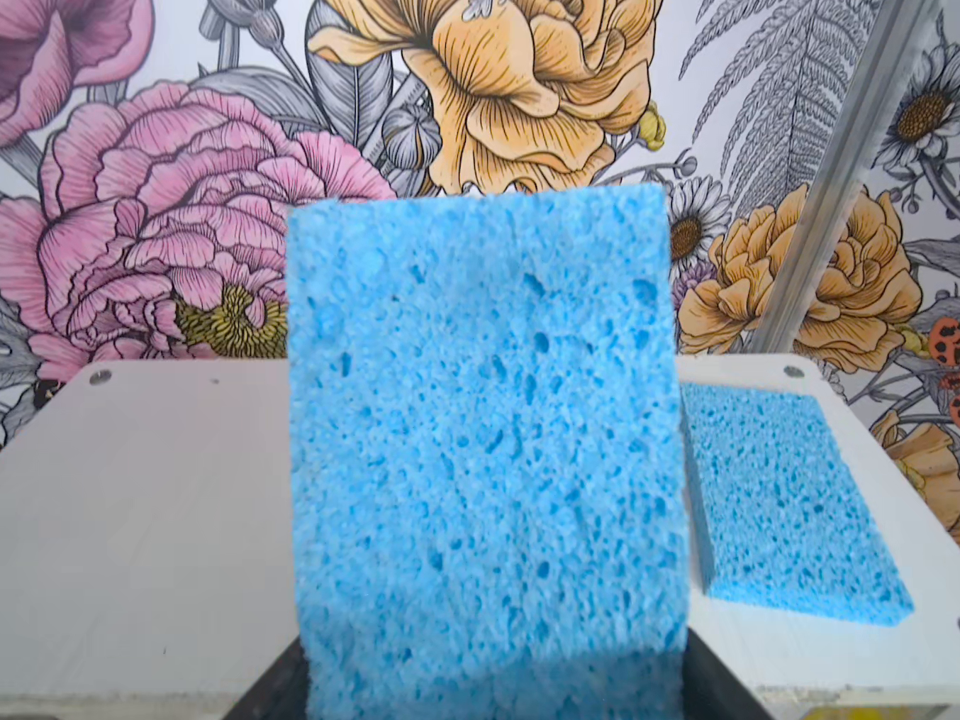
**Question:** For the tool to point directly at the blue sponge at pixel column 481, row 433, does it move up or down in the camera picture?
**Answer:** Up.

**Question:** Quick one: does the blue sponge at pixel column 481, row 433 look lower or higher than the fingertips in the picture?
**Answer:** Higher.

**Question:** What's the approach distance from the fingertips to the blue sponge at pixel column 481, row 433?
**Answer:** 11 millimetres.

